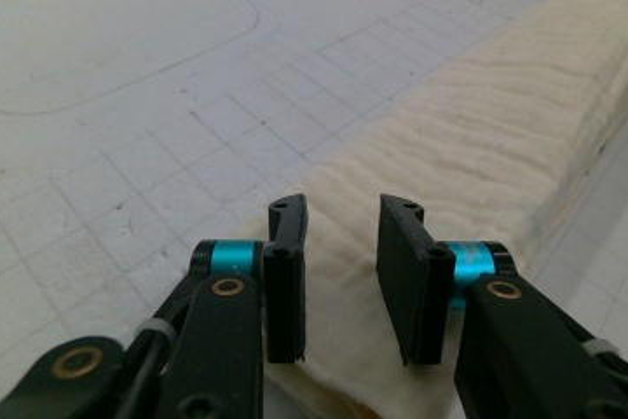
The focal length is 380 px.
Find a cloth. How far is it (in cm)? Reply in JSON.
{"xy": [484, 145], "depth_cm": 13.7}
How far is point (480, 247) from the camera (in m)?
0.081
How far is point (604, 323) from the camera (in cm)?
12.6
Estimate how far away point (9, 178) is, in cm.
13.3
